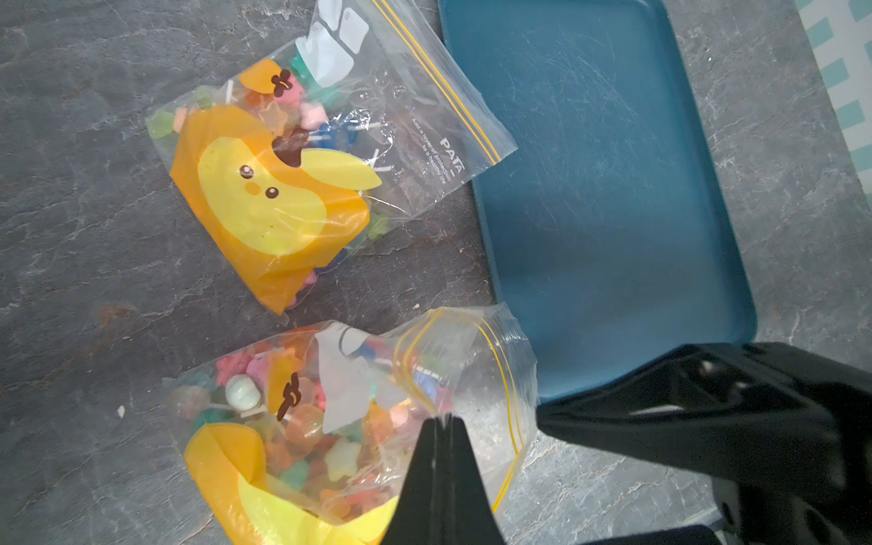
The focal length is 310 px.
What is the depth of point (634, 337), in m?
0.278
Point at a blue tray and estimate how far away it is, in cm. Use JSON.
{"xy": [619, 273], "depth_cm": 28.5}
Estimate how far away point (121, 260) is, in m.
0.204
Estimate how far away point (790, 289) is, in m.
0.334
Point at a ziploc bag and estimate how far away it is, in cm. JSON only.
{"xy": [307, 154], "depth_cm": 19.7}
